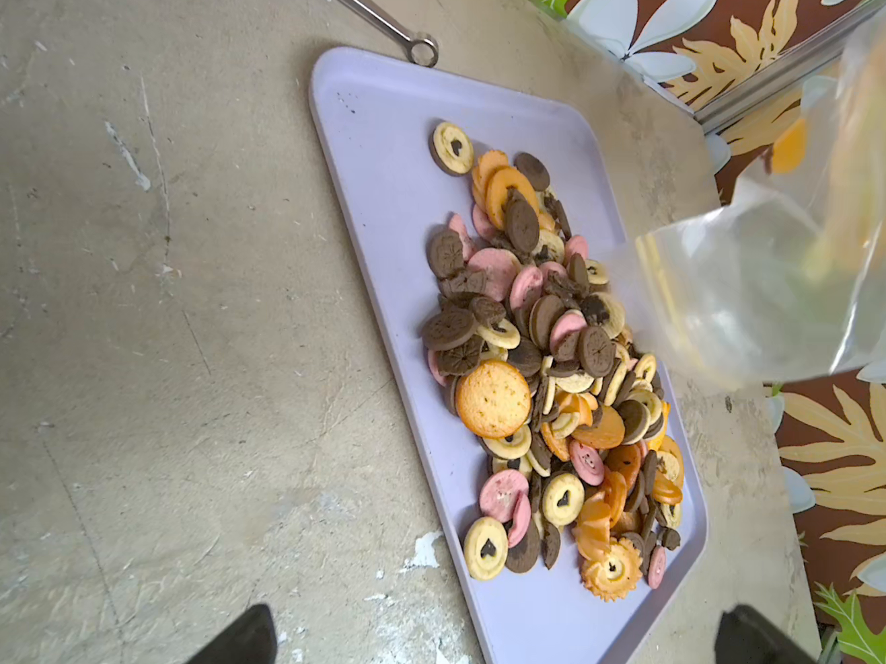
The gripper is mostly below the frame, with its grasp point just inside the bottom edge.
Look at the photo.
Along the gripper's pointing direction, the tray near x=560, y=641 lies ahead of the fingertips by twelve centimetres.
The TCP must translate sideways to align with the tray, by four centimetres to the right.
